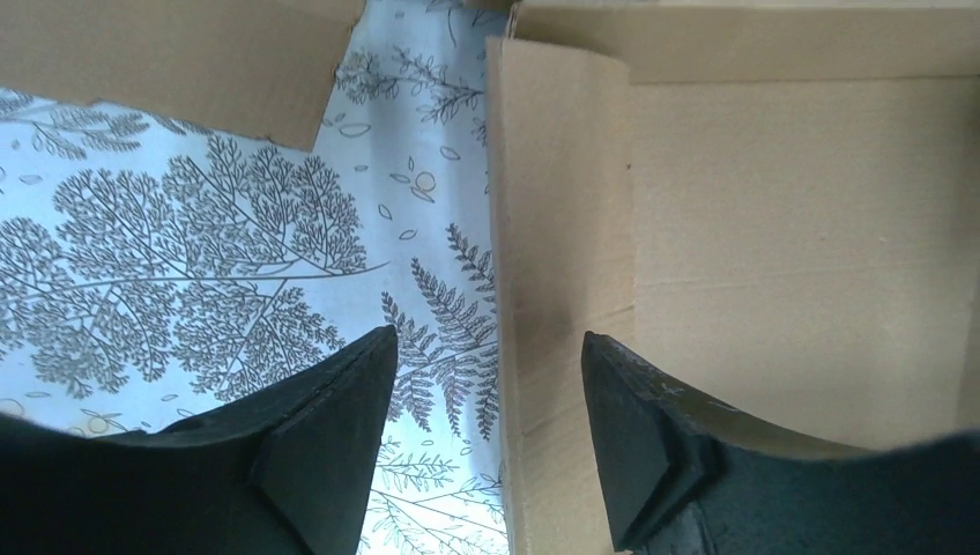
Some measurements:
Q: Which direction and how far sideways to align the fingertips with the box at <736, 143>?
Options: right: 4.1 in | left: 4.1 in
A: right: 4.1 in
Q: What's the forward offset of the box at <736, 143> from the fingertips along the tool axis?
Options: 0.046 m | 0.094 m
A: 0.094 m
